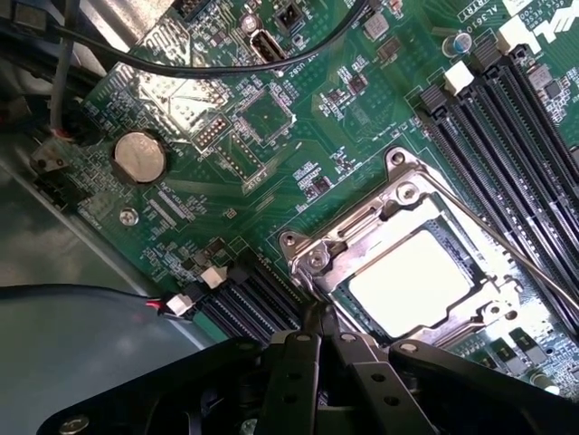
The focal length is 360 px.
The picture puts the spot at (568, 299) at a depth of 15.8 cm.
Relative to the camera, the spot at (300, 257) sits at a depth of 15.4 cm.
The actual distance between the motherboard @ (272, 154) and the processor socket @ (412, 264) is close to 7.4 cm.
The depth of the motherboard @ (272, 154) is 14.4 cm.
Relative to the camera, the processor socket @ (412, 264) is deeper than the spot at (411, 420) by 8.2 cm.
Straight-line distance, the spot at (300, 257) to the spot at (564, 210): 11.0 cm.
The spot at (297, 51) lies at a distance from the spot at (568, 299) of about 15.9 cm.
